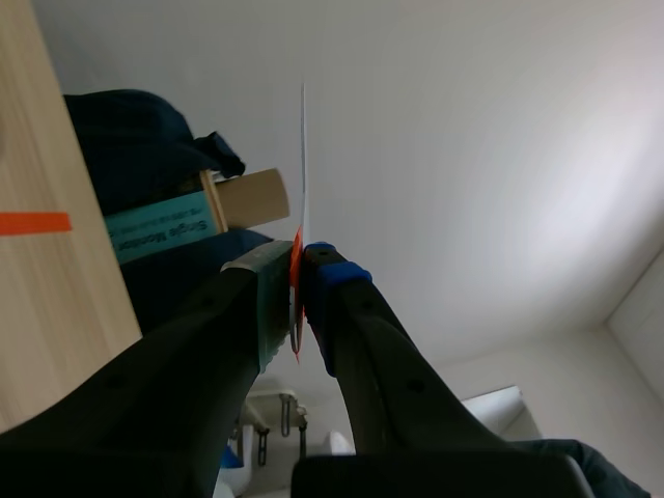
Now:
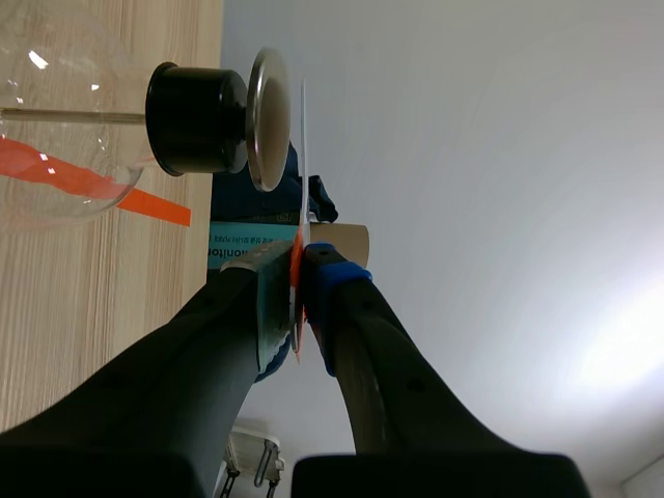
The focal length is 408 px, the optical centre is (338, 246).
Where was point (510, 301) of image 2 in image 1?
[460, 194]
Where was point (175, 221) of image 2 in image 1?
[49, 230]
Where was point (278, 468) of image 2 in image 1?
[301, 414]
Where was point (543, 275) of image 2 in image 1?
[482, 159]
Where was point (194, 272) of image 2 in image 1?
[100, 273]
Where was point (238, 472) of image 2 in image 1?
[267, 430]
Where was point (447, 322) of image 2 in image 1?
[407, 232]
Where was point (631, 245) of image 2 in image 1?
[555, 104]
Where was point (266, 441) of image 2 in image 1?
[280, 395]
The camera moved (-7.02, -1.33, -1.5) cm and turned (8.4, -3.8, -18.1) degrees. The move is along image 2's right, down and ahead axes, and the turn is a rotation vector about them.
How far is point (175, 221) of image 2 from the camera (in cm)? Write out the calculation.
Same point in image 1: (49, 230)
Lens distortion: small
Corrected for the turn = (49, 230) rotated by (-8.4, 3.8, 18.1) degrees = (99, 208)
Shift in x = 99 - 175 = -76 px
Pixels from centre = 99 - 338 = -239 px
Depth = (focal length × move right - pixels from centre × move ahead) / shift = (408 × (-7.02) - (-239) × (-1.5)) / (-76) = (-2864.16 - 358.5) / (-76) = -3222.66 / (-76) = 42.4 cm
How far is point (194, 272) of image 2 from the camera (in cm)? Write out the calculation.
Same point in image 1: (100, 273)
Lens distortion: small
Corrected for the turn = (100, 273) rotated by (-8.4, 3.8, 18.1) degrees = (127, 261)
Shift in x = 127 - 194 = -67 px
Pixels from centre = 127 - 338 = -211 px
Depth = (focal length × move right - pixels from centre × move ahead) / shift = (408 × (-7.02) - (-211) × (-1.5)) / (-67) = (-2864.16 - 316.5) / (-67) = -3180.66 / (-67) = 47.5 cm
